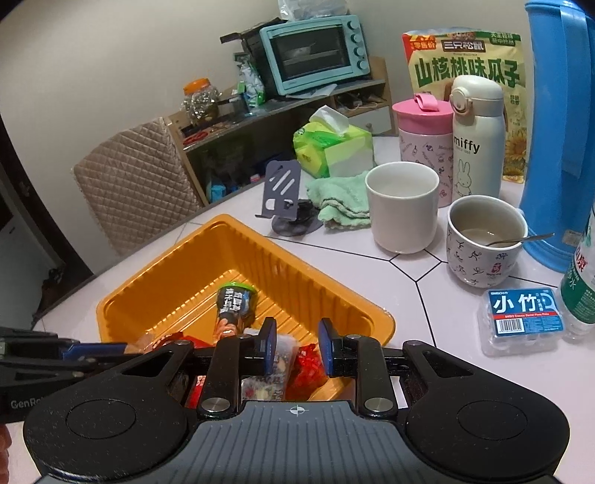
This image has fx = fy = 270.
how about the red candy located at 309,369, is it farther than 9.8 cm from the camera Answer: yep
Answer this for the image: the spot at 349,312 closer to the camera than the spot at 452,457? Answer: nope
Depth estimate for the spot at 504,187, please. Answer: 35.2 cm
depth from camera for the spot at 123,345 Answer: 17.7 cm
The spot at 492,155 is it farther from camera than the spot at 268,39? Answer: nope
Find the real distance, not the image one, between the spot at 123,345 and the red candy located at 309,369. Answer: 15.2 cm
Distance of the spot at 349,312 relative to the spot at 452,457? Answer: 17.0 cm
